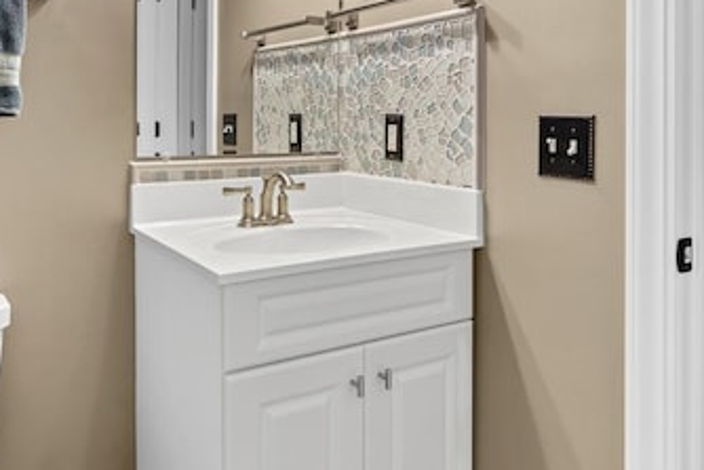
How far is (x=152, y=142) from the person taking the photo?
5.88ft

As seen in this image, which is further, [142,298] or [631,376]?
[142,298]

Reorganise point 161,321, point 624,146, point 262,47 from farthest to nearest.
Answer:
point 262,47
point 161,321
point 624,146

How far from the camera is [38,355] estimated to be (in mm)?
1723

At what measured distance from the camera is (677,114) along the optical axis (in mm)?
1224

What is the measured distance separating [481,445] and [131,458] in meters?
0.86

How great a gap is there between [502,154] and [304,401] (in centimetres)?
65

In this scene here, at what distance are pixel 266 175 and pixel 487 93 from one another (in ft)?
2.21

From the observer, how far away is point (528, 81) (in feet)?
4.80

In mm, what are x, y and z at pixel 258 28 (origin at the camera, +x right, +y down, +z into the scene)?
(-261, -574, 1947)

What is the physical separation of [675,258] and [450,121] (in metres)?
0.59

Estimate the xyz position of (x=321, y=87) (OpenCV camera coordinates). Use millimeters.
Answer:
(-89, -425, 2040)

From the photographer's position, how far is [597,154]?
4.41ft

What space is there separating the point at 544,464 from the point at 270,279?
678mm

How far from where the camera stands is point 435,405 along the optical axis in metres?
1.59

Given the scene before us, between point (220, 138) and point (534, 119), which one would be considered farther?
point (220, 138)

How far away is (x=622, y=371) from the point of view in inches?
53.3

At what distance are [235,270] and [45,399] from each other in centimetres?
77

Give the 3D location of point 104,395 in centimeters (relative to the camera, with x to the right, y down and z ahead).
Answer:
(-62, 39, 181)

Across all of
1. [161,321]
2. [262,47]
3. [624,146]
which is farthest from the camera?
[262,47]

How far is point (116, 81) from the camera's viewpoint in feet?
5.65

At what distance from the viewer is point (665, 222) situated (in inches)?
49.2
